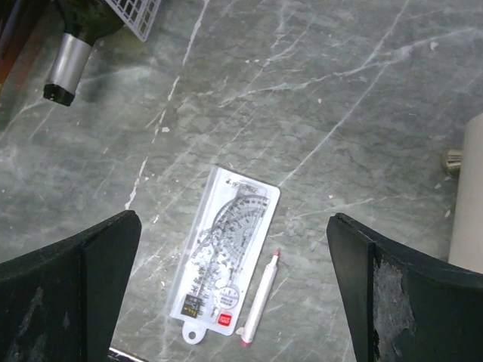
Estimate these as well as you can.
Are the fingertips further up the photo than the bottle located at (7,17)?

no

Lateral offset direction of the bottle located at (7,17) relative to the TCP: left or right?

left

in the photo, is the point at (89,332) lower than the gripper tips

yes

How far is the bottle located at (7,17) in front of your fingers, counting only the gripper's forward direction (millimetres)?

267

